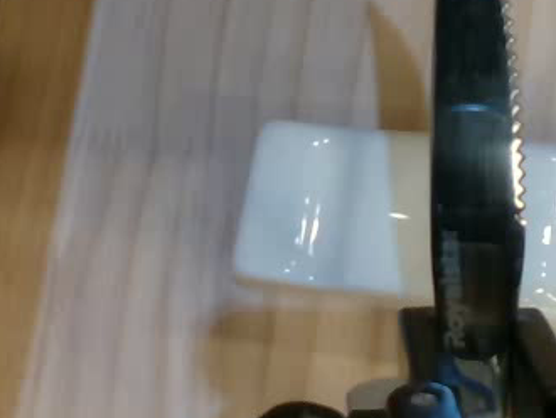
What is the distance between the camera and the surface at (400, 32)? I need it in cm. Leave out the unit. 27.4
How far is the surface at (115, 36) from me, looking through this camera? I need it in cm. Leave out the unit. 29.2
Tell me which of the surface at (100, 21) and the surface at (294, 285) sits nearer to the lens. surface at (294, 285)
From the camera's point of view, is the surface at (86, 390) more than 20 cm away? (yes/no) Yes.
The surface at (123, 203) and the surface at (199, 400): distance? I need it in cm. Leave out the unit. 5.8
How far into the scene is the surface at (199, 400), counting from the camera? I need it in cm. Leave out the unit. 26.9
